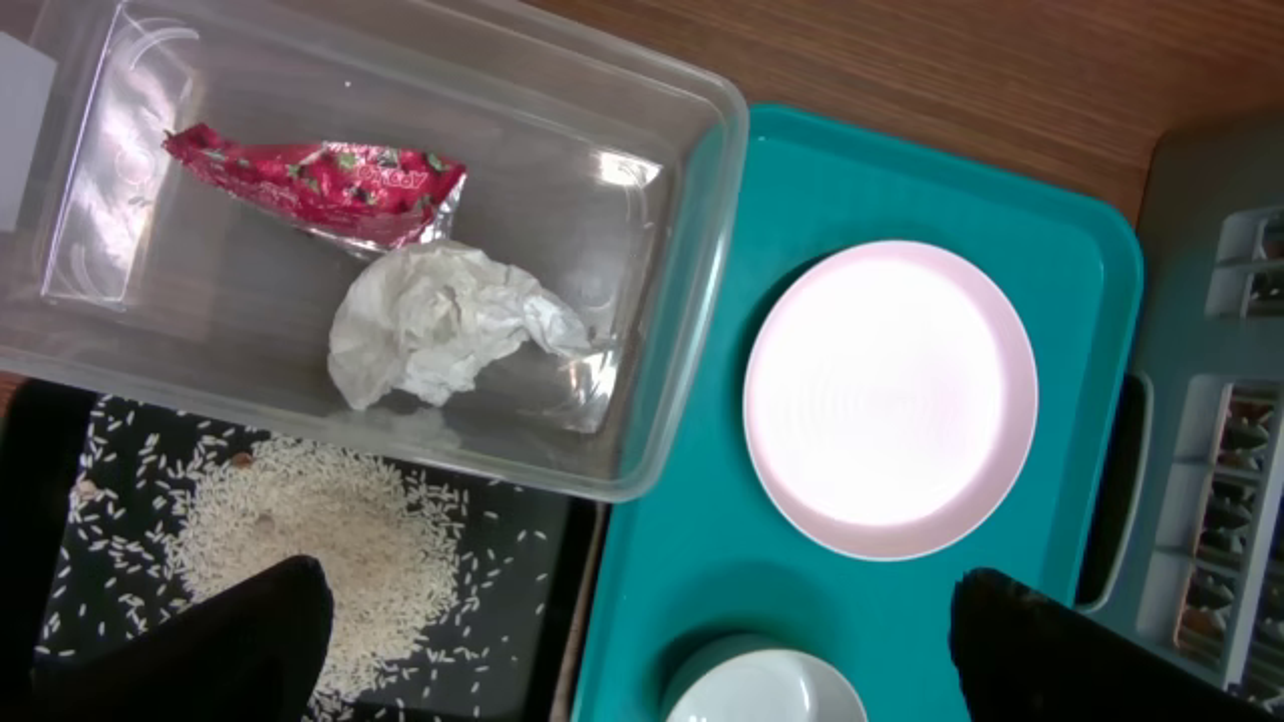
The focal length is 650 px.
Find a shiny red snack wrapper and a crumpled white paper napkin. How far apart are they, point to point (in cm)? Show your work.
Shiny red snack wrapper: pixel (309, 179), depth ≈ 31.2 cm
Crumpled white paper napkin: pixel (446, 319), depth ≈ 32.7 cm
Difference across the image ≈ 9.1 cm
Depth difference = 32.7 − 31.2 = 1.5 cm
Total distance = √(difference across the image² + depth difference²) = √(9.1² + 1.5²) = 9.2 cm
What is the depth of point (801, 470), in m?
0.386
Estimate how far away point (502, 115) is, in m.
0.356
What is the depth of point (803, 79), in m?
0.389
